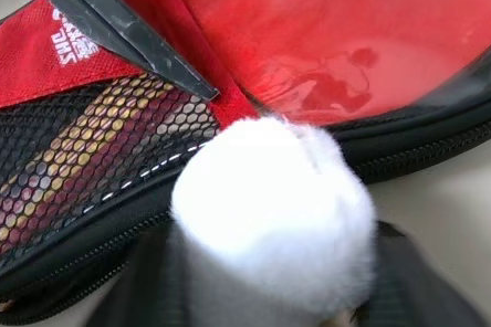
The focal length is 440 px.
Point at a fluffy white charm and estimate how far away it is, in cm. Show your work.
Pixel: (275, 217)
Endpoints: (188, 276), (370, 287)
Apparent span = √((370 − 188)² + (287 − 276)²) = 182 px
True span ≈ 3.2 cm
Depth = focal length × true span ÷ apparent span = 440 × 3.2 ÷ 182 = 7.7 cm
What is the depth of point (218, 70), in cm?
13.5
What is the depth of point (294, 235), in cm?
7.2
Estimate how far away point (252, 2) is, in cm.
14.6
